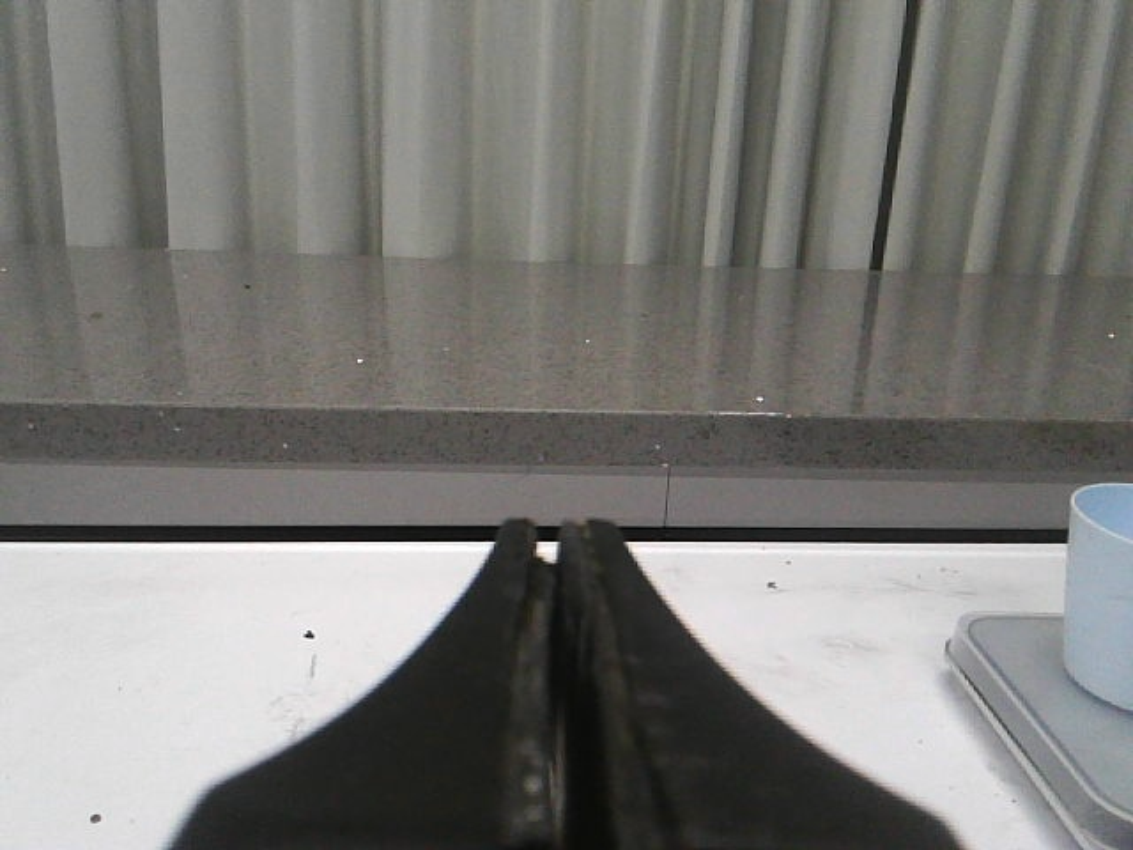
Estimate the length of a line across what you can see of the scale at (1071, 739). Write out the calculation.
True span ≈ 4.8 cm
Opposite edges: (1014, 756), (1095, 696)
Span in pixels = √((1095 - 1014)² + (756 - 696)²) = 101 px
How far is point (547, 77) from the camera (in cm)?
108.8
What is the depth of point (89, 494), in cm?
57.6
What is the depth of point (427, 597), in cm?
52.5
